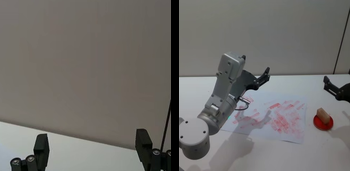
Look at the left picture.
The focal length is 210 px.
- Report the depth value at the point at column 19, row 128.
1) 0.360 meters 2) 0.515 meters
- 2)
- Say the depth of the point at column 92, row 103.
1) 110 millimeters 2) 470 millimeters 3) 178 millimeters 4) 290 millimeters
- 2)
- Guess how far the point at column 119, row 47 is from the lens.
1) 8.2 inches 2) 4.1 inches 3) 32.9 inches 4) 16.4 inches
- 4)
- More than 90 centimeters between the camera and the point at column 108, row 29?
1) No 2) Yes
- 1)
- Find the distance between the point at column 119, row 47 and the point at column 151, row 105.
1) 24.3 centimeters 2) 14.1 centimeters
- 2)
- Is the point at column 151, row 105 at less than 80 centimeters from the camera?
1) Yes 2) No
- 1)
